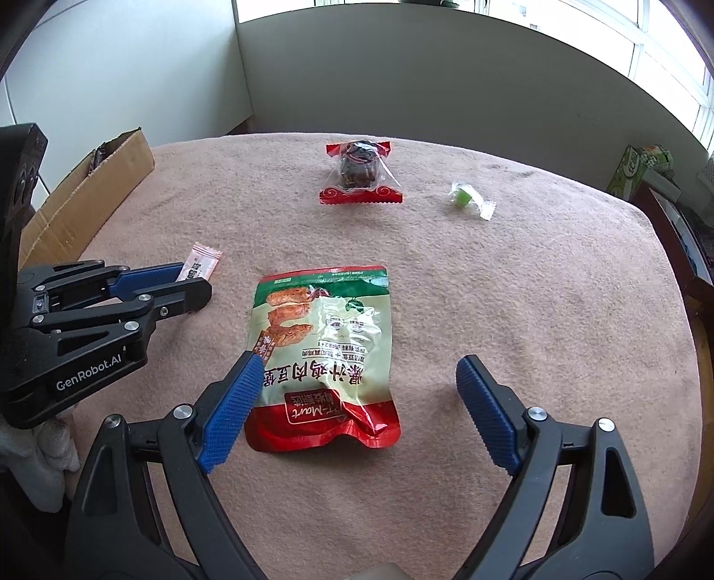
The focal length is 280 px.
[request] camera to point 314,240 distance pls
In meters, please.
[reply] Somewhere near 0.177 m.
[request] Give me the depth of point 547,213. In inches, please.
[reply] About 7.5 in.
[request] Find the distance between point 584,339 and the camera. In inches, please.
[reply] 4.9 in from the camera.
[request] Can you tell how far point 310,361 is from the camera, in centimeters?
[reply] Close to 11.3 cm.
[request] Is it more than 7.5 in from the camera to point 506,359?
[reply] no
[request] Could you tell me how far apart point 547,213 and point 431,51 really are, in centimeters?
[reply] roughly 54.3 cm
